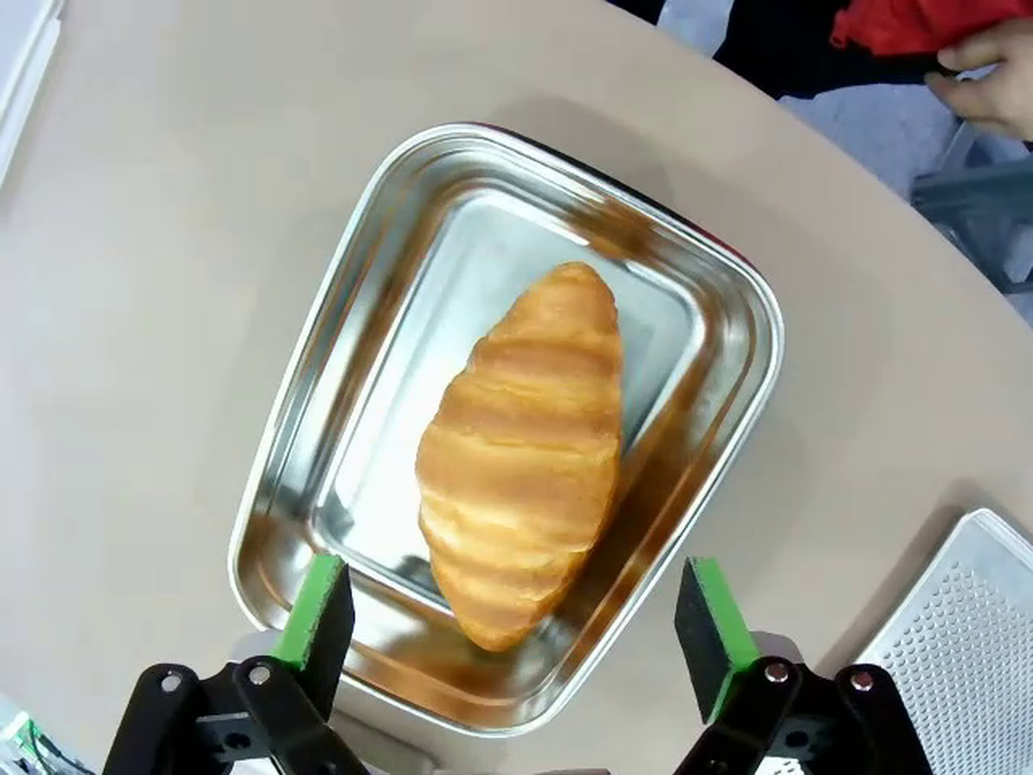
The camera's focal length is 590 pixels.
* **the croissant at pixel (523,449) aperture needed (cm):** 6.6
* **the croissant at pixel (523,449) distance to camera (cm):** 17.7
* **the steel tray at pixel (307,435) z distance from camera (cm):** 19.5
